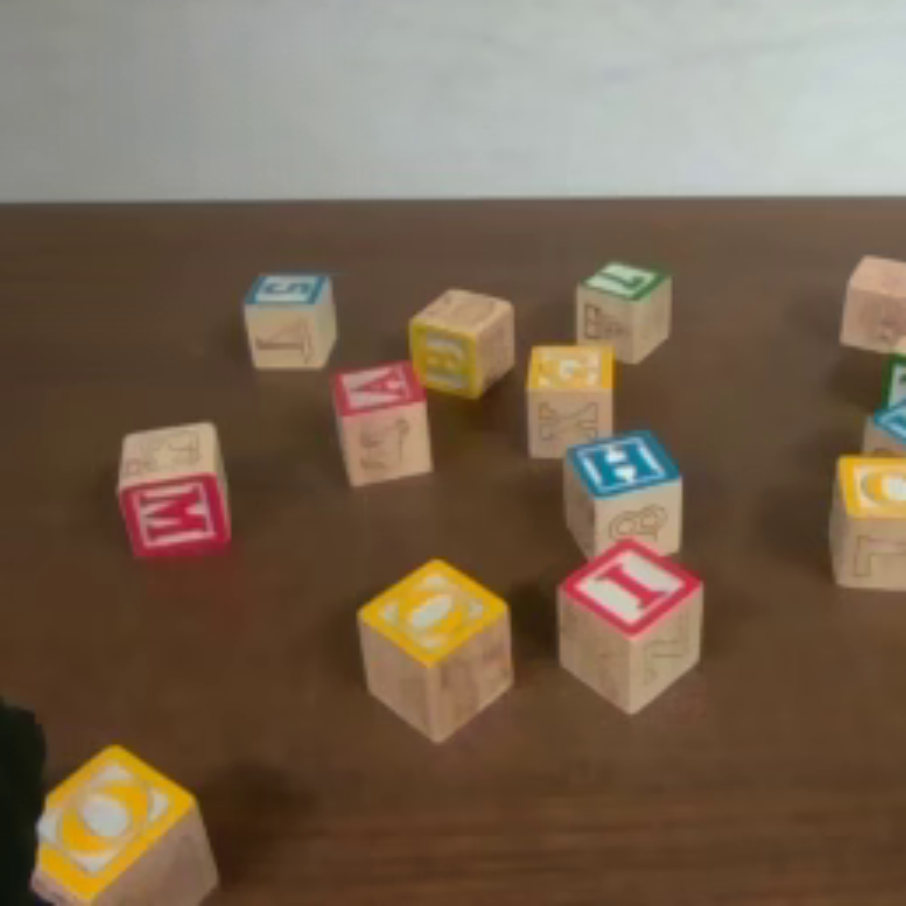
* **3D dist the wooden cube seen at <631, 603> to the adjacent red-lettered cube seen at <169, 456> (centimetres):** 16.7
